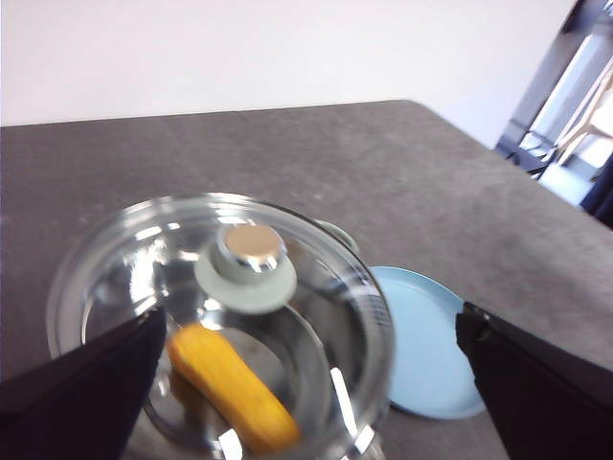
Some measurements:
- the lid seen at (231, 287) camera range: 29 cm
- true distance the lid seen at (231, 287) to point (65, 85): 53 cm
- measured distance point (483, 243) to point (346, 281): 41 cm
